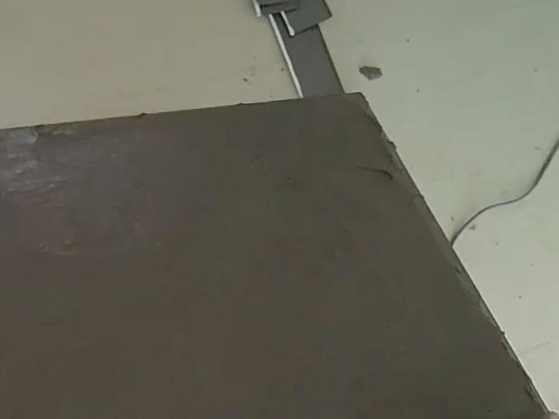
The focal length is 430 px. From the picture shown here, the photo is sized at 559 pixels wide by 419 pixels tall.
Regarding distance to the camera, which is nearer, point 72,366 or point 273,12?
point 72,366

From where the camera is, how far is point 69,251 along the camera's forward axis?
2.173 feet

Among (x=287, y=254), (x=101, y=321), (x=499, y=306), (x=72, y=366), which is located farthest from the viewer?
(x=499, y=306)

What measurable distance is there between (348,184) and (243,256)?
227 millimetres

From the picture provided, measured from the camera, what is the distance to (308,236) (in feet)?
2.489

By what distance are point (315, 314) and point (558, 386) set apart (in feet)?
2.264

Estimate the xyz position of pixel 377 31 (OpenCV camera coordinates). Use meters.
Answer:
(0.221, -0.403, 0.967)

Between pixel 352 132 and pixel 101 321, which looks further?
pixel 352 132

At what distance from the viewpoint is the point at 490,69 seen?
3.332 feet

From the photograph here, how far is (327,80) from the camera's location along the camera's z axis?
37.68 inches

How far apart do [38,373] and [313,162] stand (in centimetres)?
53.6

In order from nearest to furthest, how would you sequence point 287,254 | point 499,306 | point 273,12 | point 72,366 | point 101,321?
1. point 72,366
2. point 101,321
3. point 287,254
4. point 273,12
5. point 499,306

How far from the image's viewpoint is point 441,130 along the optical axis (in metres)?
0.998

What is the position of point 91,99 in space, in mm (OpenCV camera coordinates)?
(-480, -283, 1093)

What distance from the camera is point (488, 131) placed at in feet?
3.169

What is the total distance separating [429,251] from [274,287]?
263mm

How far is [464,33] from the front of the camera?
102.7 centimetres

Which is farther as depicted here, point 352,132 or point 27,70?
point 27,70

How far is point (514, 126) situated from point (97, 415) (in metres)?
0.972

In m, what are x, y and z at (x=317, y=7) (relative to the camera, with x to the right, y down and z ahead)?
(0.085, -0.448, 0.947)

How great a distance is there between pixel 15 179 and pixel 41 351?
0.312 metres

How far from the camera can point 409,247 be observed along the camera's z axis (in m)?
0.704

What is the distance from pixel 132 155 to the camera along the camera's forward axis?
800 millimetres
